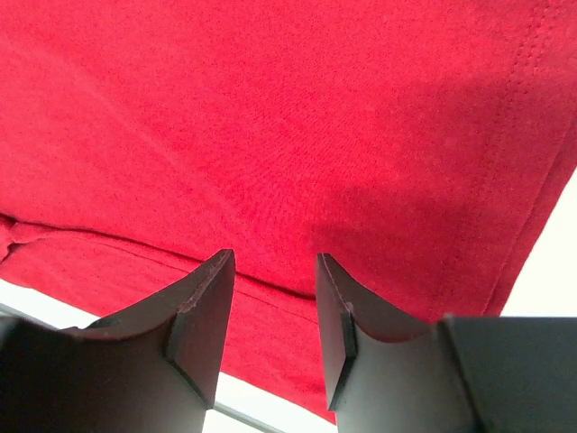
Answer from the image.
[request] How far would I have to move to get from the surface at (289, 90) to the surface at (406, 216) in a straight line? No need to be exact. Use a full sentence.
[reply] In the real scene, the surface at (289, 90) and the surface at (406, 216) are separated by 8 centimetres, point to point.
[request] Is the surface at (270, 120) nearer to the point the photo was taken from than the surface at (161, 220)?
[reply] Yes
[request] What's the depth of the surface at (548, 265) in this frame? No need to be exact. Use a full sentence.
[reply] The picture puts the surface at (548, 265) at a depth of 16 centimetres.
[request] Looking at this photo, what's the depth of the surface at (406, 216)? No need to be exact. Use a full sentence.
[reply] Looking through the camera, the surface at (406, 216) is about 18 centimetres away.
